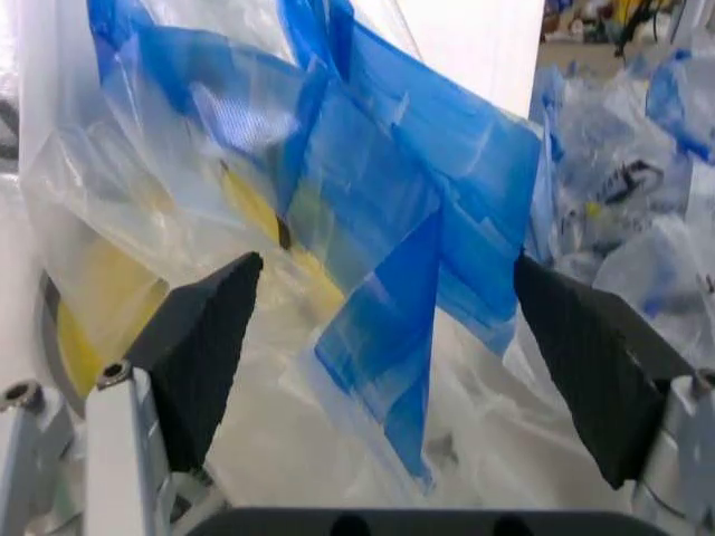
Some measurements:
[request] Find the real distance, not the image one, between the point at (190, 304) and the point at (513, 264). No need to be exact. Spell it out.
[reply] Eleven centimetres.
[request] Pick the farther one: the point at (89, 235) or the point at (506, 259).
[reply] The point at (89, 235).
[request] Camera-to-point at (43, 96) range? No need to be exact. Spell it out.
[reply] Fifteen centimetres.
